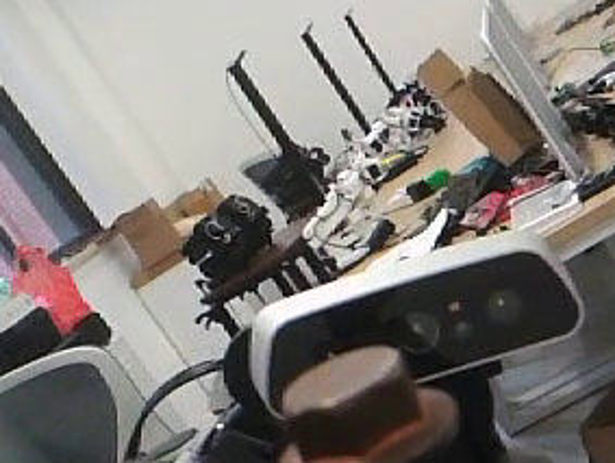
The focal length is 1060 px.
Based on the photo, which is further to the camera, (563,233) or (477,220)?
(477,220)

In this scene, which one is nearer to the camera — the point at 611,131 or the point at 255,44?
the point at 611,131

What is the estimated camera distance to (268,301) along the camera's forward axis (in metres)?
2.964

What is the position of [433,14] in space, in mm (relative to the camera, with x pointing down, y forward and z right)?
(-993, 4847, 577)

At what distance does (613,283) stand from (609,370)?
598 mm

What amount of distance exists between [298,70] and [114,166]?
103.6cm

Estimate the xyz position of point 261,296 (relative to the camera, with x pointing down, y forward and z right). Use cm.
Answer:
(18.3, 296.7, -12.8)

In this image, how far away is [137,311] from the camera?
484.6 centimetres

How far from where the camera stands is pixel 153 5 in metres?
5.242

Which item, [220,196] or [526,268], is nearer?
[526,268]

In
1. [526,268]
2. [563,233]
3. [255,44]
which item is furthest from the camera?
[255,44]

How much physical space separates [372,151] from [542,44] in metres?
1.458

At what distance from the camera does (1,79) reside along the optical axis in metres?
5.090

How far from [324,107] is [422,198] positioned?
255.5 cm

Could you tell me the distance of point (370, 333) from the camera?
0.241 metres

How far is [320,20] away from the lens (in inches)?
197.22

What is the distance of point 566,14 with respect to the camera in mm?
4442

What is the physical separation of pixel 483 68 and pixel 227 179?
3205 millimetres

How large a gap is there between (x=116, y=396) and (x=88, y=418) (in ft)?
0.349

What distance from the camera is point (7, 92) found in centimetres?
507.9

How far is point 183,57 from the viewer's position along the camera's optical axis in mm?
5269

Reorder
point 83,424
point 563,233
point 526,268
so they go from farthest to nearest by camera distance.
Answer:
1. point 83,424
2. point 563,233
3. point 526,268

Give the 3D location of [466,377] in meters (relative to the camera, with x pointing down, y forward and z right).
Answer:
(0.034, 0.243, 0.037)
